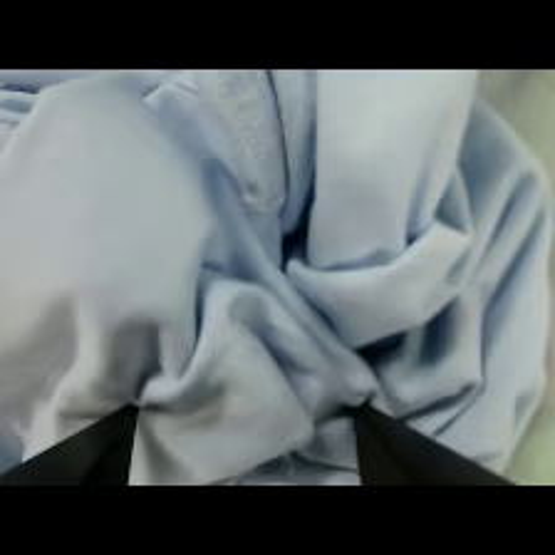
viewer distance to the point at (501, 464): 18 cm
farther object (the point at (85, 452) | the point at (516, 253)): the point at (516, 253)
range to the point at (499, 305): 18 cm
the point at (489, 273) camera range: 18 cm
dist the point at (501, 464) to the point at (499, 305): 5 cm
